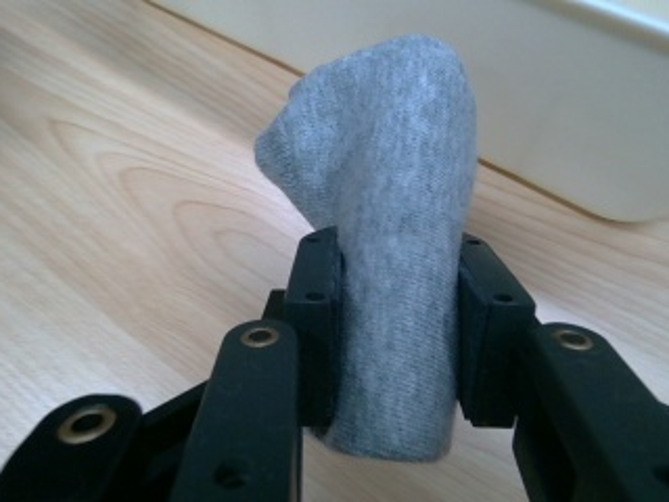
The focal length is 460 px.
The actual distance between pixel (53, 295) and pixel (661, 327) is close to 210 millimetres.
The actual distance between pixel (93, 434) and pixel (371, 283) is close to 48 millimetres.
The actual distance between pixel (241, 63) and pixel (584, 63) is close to 148 millimetres.
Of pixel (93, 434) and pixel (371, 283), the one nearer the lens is pixel (93, 434).
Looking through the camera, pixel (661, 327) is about 148 millimetres away.
